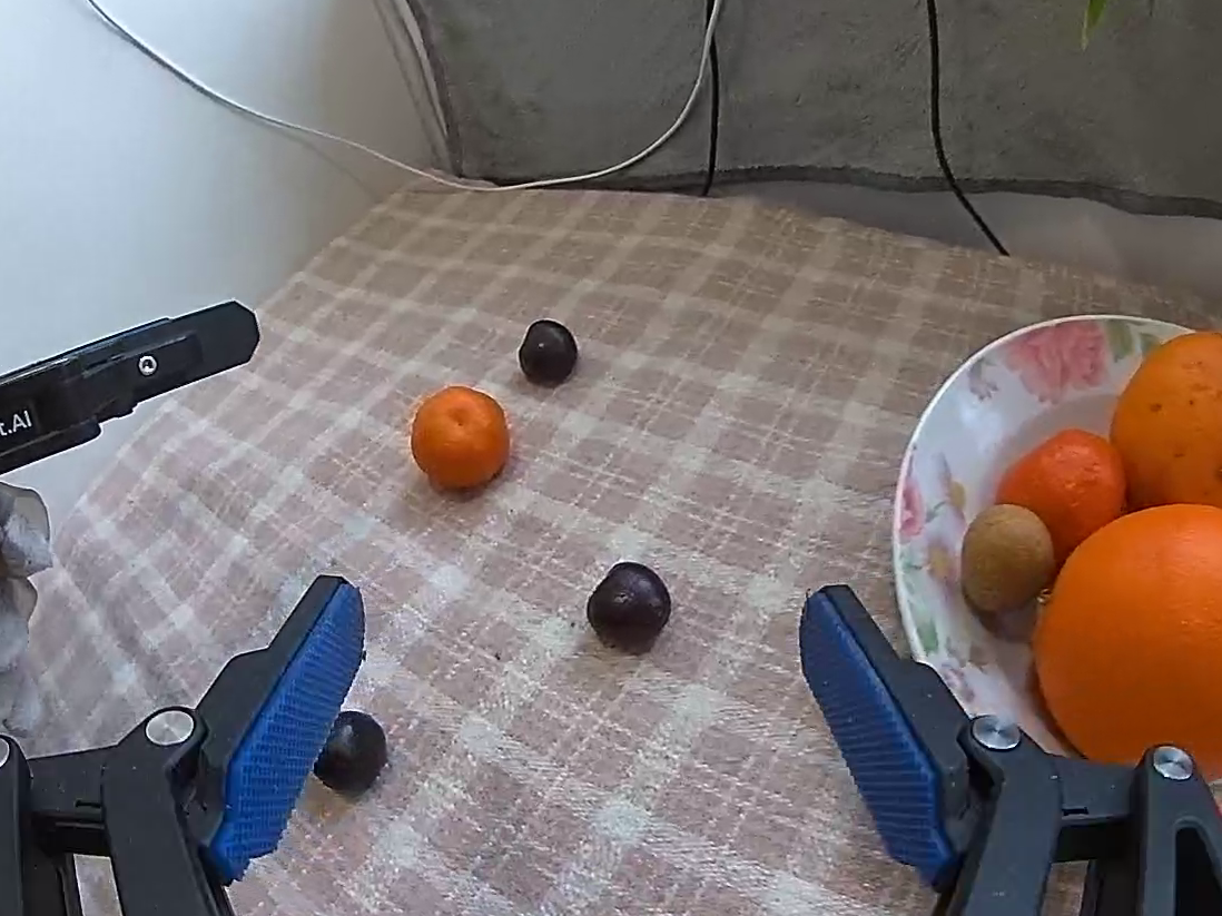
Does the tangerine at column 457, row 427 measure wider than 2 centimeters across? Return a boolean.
True

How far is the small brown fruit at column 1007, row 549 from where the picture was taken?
About 13.6 centimeters.

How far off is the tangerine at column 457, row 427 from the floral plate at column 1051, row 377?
About 20.7 centimeters.

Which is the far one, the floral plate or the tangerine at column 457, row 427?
The tangerine.

